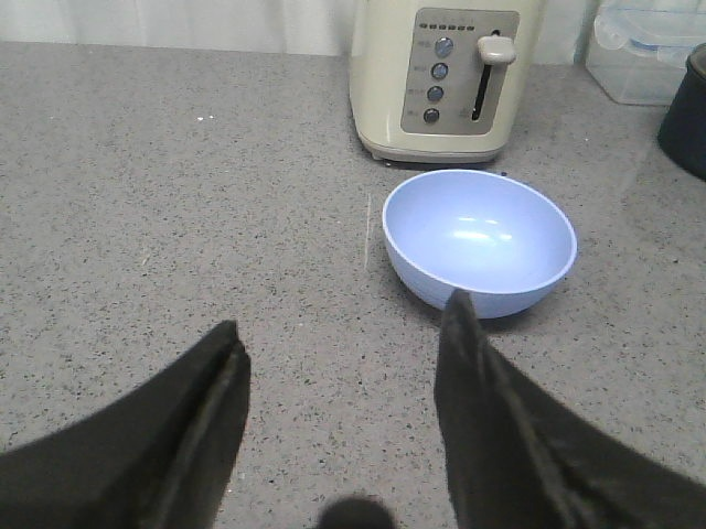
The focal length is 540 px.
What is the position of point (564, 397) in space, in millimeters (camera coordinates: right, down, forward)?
(132, 99, 342)

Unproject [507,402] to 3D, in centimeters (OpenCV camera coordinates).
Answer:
(2.4, 2.6, 8.5)

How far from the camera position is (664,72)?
620mm

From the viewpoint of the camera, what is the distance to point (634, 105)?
0.655 m

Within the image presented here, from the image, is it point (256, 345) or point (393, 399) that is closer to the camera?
point (393, 399)

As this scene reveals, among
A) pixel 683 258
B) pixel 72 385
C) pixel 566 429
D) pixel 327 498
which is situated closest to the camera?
pixel 566 429

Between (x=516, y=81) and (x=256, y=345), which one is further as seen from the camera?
(x=516, y=81)

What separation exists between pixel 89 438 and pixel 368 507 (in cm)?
24.5

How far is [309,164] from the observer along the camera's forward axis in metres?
0.523

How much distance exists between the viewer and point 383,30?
442 millimetres

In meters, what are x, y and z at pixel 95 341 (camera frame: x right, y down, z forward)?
(-0.168, 0.066, 0.354)

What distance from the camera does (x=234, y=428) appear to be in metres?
0.105

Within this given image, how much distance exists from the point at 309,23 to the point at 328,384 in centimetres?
51.2

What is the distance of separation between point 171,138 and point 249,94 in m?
0.123

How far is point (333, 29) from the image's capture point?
70.0 cm

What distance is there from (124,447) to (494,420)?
0.183 ft

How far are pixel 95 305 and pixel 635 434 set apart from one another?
14.05 inches

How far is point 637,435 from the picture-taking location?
32.5 cm

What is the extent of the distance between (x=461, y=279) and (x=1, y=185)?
39.7 centimetres

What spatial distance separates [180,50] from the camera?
27.68 inches

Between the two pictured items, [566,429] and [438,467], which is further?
[438,467]

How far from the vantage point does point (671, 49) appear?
0.602m

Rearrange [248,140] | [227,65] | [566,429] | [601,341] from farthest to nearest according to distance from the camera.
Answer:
[227,65]
[248,140]
[601,341]
[566,429]
